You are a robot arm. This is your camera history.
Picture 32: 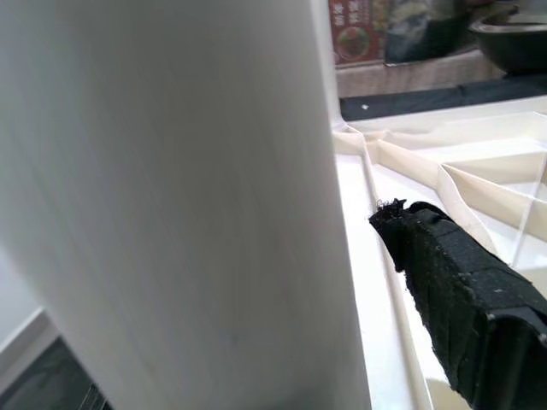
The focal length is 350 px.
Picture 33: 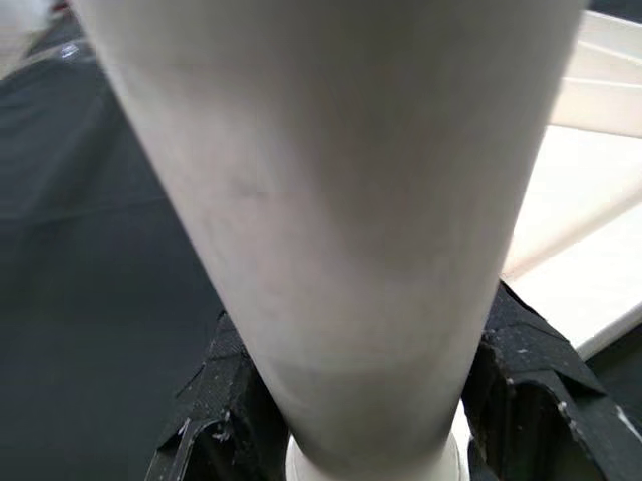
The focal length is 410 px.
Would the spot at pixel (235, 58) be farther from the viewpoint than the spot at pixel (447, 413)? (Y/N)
N.

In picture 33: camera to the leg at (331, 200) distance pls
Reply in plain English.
4.8 cm or so.

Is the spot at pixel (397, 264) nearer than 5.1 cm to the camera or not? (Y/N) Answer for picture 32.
N.

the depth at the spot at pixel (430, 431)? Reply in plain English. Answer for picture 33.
Maybe 6.8 cm.

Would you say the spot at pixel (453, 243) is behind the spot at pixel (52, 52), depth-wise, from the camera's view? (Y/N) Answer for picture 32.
Y.

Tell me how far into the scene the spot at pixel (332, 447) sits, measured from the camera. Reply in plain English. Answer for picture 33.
About 6.7 cm.

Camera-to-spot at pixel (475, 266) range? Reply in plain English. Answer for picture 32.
Depth: 6.6 cm.

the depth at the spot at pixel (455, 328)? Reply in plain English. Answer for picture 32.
It's 6.5 cm away.

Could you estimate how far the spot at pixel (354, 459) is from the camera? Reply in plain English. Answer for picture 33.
Approximately 6.8 cm.

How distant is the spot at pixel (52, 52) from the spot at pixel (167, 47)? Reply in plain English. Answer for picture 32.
I'd say 1.2 cm.

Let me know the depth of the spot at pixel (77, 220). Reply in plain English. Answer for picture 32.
Approximately 4.8 cm.

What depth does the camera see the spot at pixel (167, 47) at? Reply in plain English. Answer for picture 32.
Somewhere near 3.9 cm.

